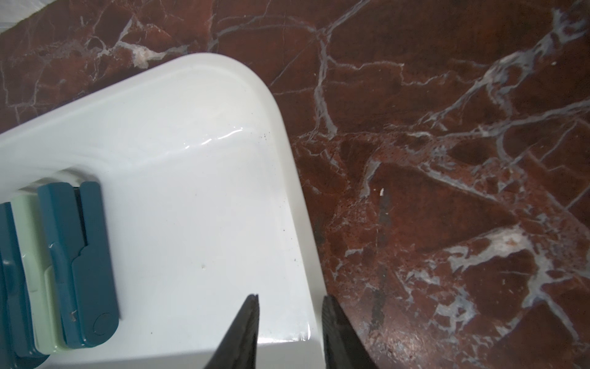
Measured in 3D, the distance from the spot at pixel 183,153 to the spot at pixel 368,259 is 18.2cm.
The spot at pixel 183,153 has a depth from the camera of 19.2cm.
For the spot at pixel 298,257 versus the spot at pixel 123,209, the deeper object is the spot at pixel 123,209.
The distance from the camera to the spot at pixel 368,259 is 16.2cm.
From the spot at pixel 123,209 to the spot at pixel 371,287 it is 24.0cm.
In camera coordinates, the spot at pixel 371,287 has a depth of 16.1cm.
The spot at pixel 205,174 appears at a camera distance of 18.8cm.
